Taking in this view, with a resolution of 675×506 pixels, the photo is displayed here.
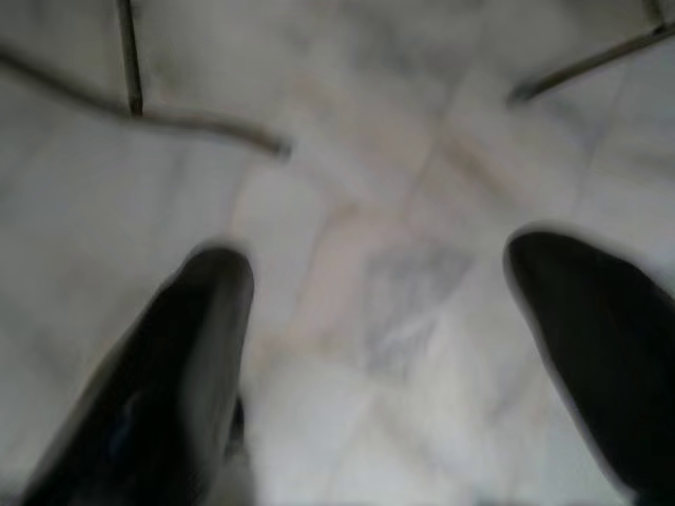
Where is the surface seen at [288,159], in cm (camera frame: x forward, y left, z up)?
(74.6, 8.8, 16.0)

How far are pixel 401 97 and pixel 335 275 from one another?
0.372m

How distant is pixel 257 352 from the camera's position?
651 millimetres

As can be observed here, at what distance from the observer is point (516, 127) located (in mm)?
814

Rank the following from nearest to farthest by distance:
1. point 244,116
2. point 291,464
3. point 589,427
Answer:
point 589,427, point 291,464, point 244,116

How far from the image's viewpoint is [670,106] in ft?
2.771

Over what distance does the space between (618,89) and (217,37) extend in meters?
0.791

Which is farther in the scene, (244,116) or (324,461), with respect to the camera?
(244,116)

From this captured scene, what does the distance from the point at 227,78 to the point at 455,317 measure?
0.594 metres

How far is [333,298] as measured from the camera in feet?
2.229

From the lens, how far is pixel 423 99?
80.8 centimetres

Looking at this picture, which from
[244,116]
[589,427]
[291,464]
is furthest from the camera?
[244,116]

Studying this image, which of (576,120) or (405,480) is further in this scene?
(576,120)

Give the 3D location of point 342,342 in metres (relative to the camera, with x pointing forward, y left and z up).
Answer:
(0.670, -0.006, -0.143)

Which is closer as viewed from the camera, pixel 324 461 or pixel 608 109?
pixel 324 461

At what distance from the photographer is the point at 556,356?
8.5 centimetres

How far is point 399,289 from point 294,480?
328mm

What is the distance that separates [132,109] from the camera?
0.620 m

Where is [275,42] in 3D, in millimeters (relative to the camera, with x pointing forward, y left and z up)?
(807, 120, 398)

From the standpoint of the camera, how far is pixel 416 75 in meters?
0.814

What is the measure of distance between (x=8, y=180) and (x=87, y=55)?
0.273 meters

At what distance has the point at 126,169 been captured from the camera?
75.5 cm
